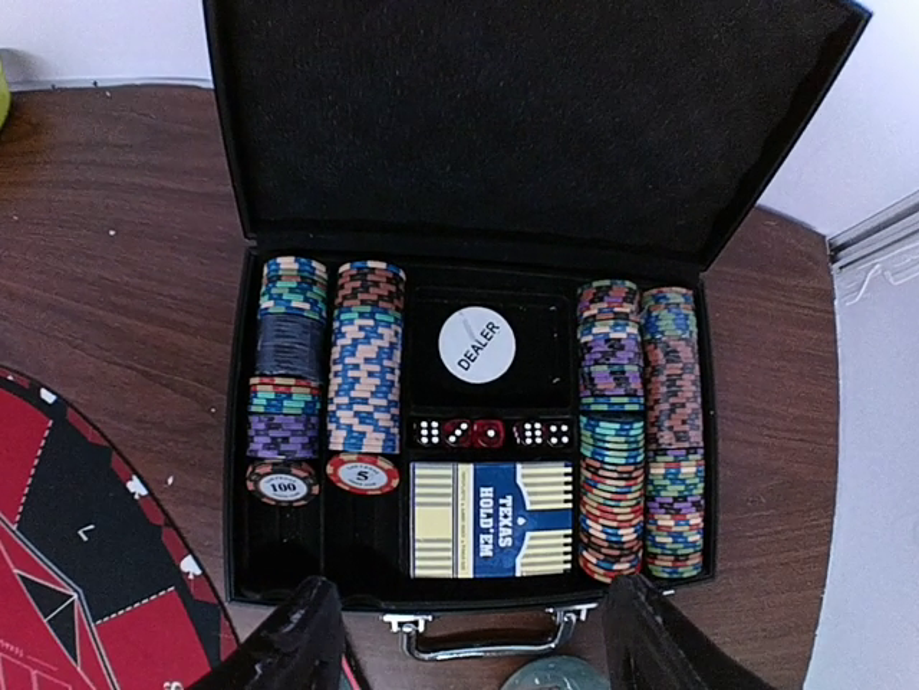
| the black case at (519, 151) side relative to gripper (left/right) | right |
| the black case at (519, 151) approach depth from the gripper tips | 192 millimeters |
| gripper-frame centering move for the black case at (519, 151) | right 25 millimeters, up 82 millimeters |
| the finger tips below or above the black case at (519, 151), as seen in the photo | below |
